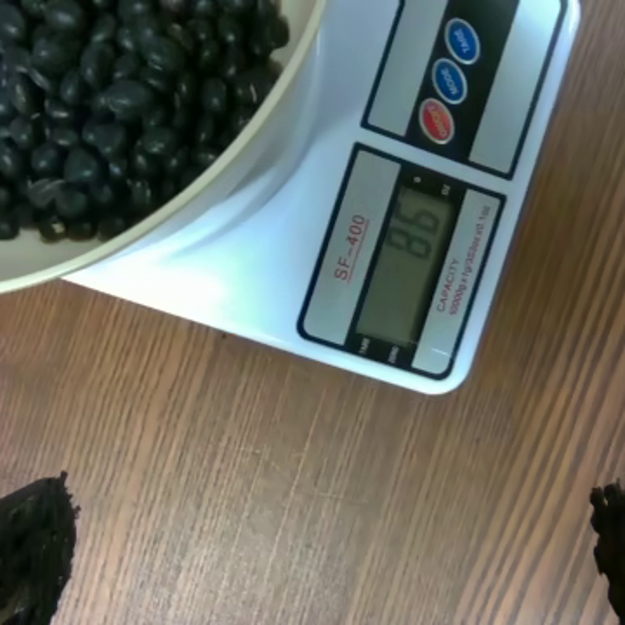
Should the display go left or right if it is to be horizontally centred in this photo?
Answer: Left
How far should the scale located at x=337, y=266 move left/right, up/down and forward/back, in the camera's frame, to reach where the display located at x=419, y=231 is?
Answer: 0.028 m to the right, 0.012 m up, 0.002 m forward
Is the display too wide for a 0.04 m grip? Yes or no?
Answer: No
